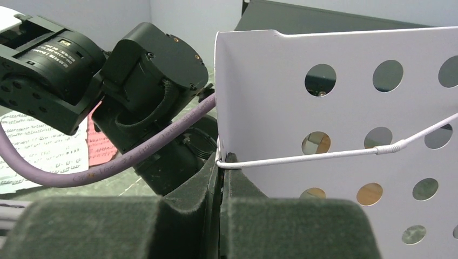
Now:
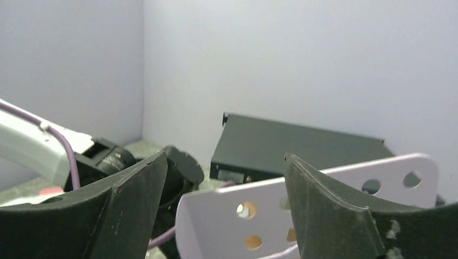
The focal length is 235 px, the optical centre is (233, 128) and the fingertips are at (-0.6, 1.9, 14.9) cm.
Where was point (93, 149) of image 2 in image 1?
[22, 35]
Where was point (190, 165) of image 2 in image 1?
[182, 56]
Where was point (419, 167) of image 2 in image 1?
out of view
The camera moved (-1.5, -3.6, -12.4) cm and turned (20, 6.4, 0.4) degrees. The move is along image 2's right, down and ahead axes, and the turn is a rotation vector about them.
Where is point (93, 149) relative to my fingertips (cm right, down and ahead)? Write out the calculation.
In image 1: (22, 35)
Lens distortion: small
Corrected for the turn = (22, 35) rotated by (-20, -6.4, -0.4) degrees = (-12, 118)
Shift in x = -12 - 93 = -105 px
Pixels from centre = -12 - 233 = -245 px
Depth = (focal length · move right - pixels from centre · move ahead) / shift = (235 · (-1.5) - (-245) · (-12.4)) / (-105) = (-352.5 - 3038) / (-105) = -3390.5 / (-105) = 32.3 cm
Right of the camera ≈ -19.5 cm
Down from the camera ≈ 3.0 cm
Offset = (right, down, depth) - fingertips = (-19.5, 3.0, 32.3) - (-0.6, 1.9, 14.9) = (-18.9, 1.1, 17.4) cm
Between the fingers? no
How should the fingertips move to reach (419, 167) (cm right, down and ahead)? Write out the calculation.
In image 1: out of view, so can't triangulate
Depth ≈ 23.9 cm
Right of the camera ≈ 19.2 cm
Down from the camera ≈ 4.0 cm
Offset = (right, down, depth) - fingertips = (19.2, 4.0, 23.9) - (-0.6, 1.9, 14.9) = (19.8, 2.1, 9.0) cm
Between the fingers? no
